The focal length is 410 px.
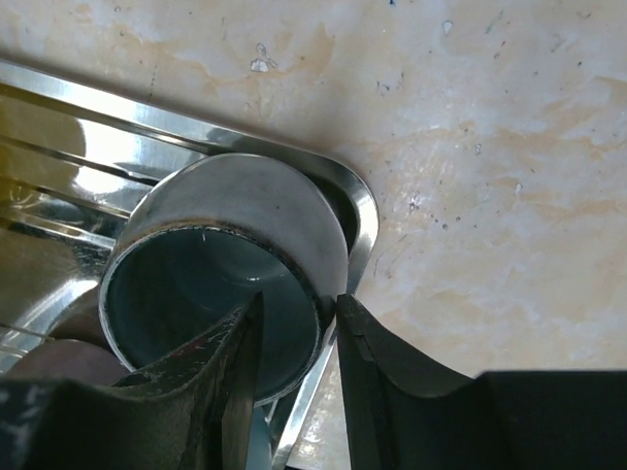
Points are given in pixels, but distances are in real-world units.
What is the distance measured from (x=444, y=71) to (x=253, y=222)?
0.386ft

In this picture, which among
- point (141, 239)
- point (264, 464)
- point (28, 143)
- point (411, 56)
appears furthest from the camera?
point (264, 464)

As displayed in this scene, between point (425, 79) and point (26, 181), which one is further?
point (26, 181)

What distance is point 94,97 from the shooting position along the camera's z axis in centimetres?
18.9

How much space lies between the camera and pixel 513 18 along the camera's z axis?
0.171 meters

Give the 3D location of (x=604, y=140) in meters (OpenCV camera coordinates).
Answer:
(0.137, -0.044, 0.189)

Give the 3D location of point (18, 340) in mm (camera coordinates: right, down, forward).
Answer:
(-199, 71, 266)

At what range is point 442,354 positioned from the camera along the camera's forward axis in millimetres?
248

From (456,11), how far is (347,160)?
7.9 cm

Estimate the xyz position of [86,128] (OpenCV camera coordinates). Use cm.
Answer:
(-11.4, -5.4, 20.1)

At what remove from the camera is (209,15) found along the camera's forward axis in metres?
0.179

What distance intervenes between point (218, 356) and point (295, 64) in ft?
0.476

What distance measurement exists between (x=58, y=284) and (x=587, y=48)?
30.5 centimetres

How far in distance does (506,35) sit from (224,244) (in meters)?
0.156

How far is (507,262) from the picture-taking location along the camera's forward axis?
21.9 cm

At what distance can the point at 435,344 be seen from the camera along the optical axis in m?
0.245

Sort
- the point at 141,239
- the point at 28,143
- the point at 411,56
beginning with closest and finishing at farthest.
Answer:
the point at 141,239
the point at 411,56
the point at 28,143

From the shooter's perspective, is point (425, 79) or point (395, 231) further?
point (395, 231)

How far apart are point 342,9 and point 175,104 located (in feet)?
0.293

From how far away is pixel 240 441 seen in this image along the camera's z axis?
4.20 inches

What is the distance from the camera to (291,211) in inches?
5.54

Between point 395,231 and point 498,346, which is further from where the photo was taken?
point 498,346

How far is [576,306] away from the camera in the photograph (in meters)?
0.227
